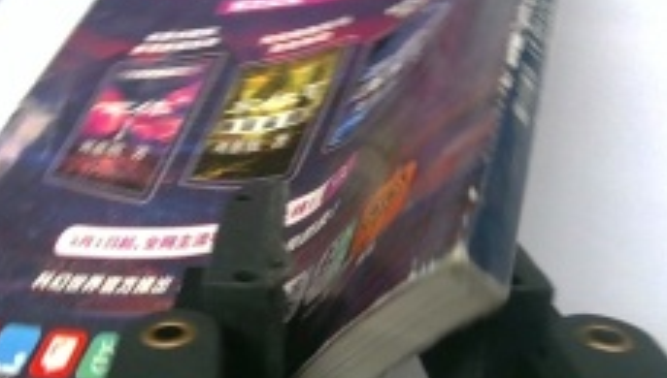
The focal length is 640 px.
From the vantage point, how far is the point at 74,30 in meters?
0.251

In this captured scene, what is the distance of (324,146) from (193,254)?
0.047 metres

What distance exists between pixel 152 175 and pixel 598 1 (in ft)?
0.508

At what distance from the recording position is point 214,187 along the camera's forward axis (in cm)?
17.8

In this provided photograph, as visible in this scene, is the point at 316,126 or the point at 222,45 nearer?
the point at 316,126

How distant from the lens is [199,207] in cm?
17.4

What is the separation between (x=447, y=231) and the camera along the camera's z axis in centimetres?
7.2

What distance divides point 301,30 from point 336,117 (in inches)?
2.08

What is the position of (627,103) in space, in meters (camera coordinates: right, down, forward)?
(0.081, -0.024, 0.181)

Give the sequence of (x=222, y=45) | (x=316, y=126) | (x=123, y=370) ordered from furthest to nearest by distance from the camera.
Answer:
1. (x=222, y=45)
2. (x=316, y=126)
3. (x=123, y=370)

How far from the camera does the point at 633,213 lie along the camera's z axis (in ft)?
0.513

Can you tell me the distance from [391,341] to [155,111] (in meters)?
0.152

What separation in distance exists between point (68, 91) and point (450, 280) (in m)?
0.193

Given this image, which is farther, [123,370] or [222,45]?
[222,45]

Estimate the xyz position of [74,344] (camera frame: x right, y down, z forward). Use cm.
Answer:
(-6.3, 3.8, 15.0)

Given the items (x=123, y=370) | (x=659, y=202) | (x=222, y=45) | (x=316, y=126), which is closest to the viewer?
(x=123, y=370)

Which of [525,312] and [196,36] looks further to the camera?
[196,36]

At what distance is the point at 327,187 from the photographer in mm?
162

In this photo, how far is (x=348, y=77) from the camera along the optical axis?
19.8 centimetres

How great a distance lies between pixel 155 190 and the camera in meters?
0.182

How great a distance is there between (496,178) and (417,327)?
0.020m

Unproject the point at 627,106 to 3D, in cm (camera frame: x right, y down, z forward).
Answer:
(8.1, -2.3, 18.1)

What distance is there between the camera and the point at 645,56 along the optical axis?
0.193m
